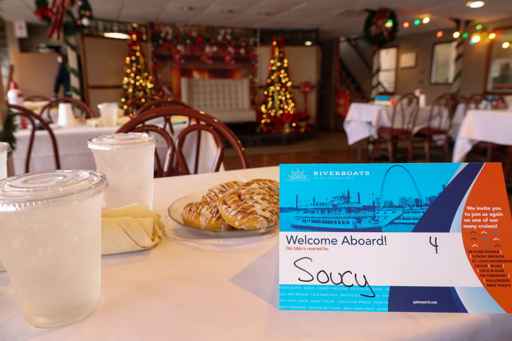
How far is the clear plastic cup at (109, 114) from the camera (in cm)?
236.5
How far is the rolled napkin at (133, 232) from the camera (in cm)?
58.1
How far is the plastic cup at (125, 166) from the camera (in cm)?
67.6
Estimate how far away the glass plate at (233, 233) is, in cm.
63.3
